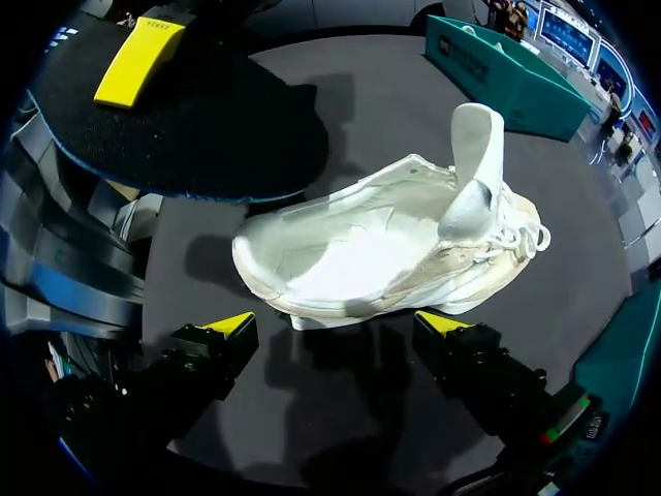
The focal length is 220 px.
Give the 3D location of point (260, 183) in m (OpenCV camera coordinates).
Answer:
(-0.029, -0.021, 0.080)

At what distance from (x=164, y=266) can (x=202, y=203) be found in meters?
0.11

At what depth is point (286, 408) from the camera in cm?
16.5

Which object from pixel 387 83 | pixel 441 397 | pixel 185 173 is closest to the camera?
pixel 185 173

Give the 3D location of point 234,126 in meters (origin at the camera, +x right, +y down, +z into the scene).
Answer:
(-0.039, -0.044, 0.072)

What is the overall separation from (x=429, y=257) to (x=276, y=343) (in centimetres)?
17.0

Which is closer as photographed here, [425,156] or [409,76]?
[425,156]

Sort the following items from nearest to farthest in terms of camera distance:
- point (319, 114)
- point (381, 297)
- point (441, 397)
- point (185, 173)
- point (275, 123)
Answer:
point (185, 173), point (275, 123), point (381, 297), point (441, 397), point (319, 114)

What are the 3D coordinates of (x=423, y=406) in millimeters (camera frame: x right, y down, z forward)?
(85, 162, 151)

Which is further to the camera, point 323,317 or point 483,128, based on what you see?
point 323,317

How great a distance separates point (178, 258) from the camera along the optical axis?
247 millimetres

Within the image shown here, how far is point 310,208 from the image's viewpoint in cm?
14.2

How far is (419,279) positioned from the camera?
11.0 cm

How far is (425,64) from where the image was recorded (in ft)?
1.29

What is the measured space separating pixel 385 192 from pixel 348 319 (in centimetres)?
11.2

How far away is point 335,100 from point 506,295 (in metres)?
0.39

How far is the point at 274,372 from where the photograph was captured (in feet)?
0.60

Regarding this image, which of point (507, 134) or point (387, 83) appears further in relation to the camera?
point (387, 83)

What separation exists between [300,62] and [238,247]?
593mm

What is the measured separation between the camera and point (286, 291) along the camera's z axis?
11.9 centimetres

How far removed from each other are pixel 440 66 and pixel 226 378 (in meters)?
0.66

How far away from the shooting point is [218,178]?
6.7cm

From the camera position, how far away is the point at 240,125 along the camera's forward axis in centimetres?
7.3
